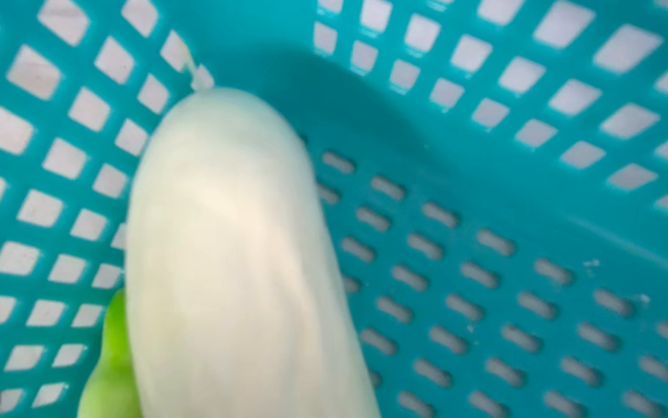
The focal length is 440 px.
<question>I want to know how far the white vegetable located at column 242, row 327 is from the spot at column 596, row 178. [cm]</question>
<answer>8.7</answer>
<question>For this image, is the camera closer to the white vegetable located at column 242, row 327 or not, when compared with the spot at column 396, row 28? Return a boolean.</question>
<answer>true</answer>
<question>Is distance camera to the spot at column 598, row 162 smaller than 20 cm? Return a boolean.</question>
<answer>true</answer>
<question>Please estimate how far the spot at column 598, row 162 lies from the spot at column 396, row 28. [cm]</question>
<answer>5.2</answer>
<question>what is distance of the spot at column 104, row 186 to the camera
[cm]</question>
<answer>9.2</answer>
